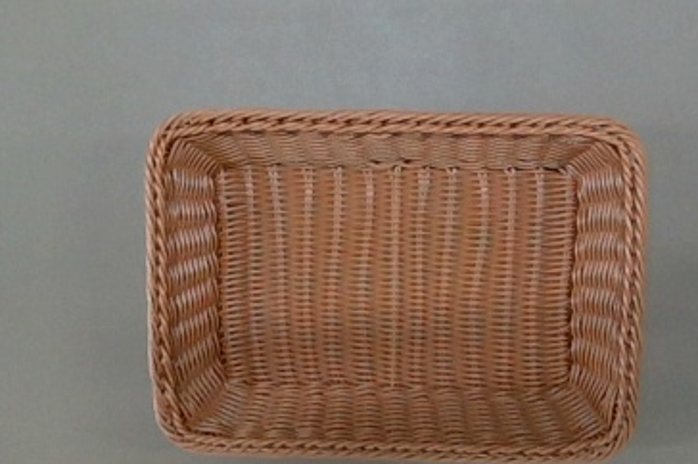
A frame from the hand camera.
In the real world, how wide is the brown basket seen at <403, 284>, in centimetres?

33.9 centimetres

